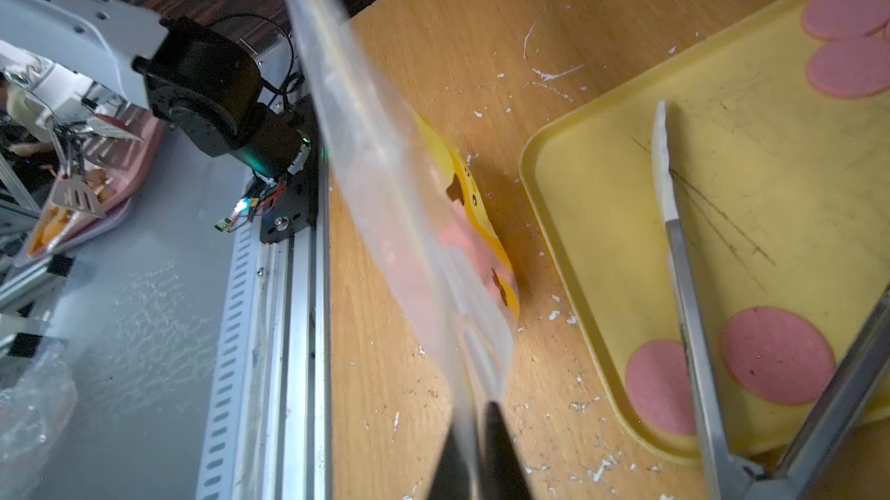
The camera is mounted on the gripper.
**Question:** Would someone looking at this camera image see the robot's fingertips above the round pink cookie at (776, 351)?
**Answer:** No.

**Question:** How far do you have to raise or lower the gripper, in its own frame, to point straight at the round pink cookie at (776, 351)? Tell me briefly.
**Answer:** Move the gripper 4.1 cm down.

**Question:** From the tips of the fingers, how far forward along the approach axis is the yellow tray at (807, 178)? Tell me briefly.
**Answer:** 12.6 cm more.

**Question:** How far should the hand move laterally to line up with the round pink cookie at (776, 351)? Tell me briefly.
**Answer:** It comes to 15.1 cm right.

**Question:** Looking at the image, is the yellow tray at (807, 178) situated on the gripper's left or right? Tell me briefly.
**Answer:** Right!

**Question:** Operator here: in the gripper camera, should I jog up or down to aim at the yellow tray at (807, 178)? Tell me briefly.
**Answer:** Go up to aim at the yellow tray at (807, 178).

